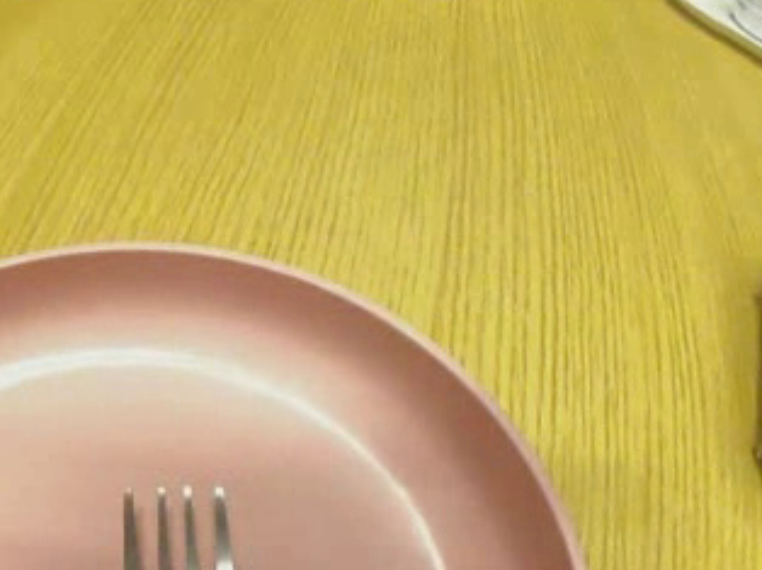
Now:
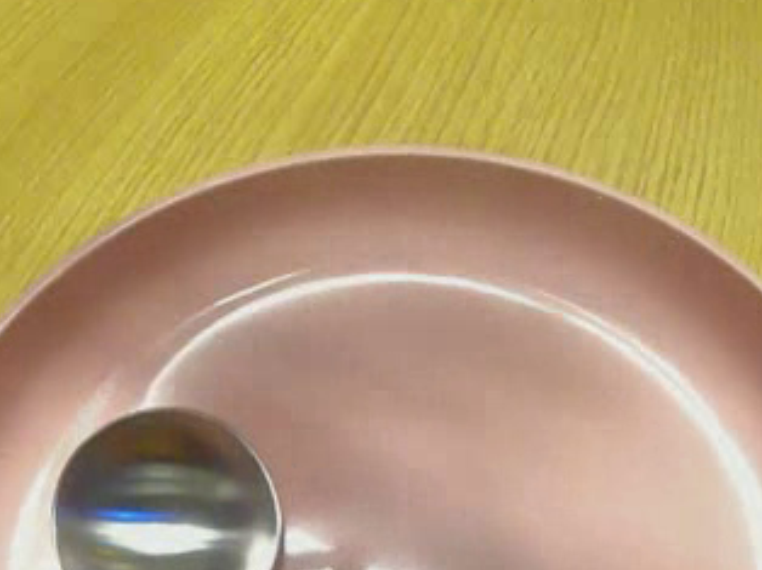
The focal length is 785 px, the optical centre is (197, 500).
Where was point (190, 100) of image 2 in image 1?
out of view
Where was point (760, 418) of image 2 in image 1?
[402, 413]
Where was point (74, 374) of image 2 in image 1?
out of view
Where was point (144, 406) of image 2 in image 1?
out of view
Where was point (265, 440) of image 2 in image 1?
out of view
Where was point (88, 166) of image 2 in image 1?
out of view
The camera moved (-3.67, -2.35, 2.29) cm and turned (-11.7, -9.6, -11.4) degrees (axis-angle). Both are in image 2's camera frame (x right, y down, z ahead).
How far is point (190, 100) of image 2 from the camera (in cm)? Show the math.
In image 1: out of view, so can't triangulate
Depth: about 18.6 cm
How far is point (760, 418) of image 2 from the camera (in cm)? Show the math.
In image 1: (402, 413)
Lens distortion: too large to triangulate
Depth: about 13.1 cm
